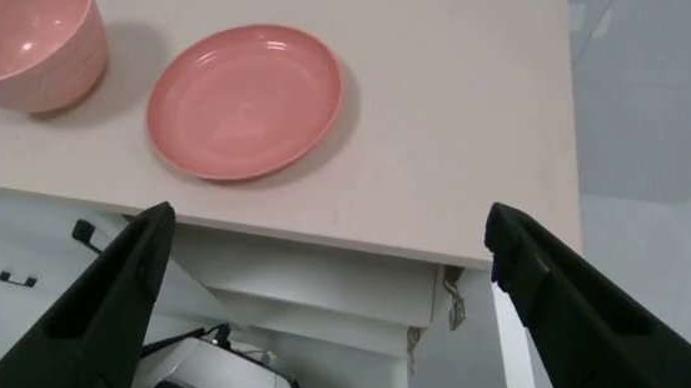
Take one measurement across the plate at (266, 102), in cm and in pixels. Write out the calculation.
Real size ≈ 16.8 cm
Endpoints: (148, 102), (341, 102)
Size in the image = 341 - 148 = 193 px
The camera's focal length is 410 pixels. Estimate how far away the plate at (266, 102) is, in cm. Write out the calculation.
Distance = focal length · real size / size in the image = 410 · 16.8 / 193 = 35.7 cm
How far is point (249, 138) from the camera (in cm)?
34.4
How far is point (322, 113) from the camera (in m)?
0.33
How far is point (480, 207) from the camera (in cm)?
28.6
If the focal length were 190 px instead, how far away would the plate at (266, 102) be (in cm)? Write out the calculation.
Distance = focal length · real size / size in the image = 190 · 16.8 / 193 = 16.5 cm
